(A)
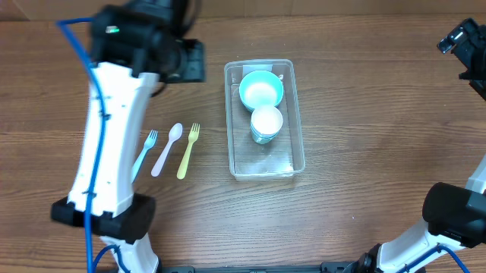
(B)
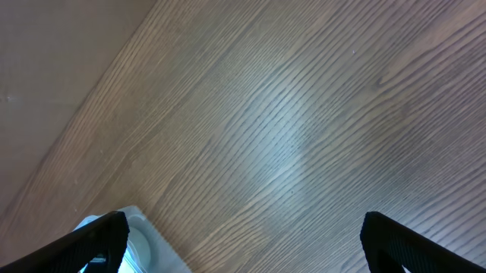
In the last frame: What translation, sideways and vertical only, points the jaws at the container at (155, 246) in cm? 16.4 to the left, then 31.7 down
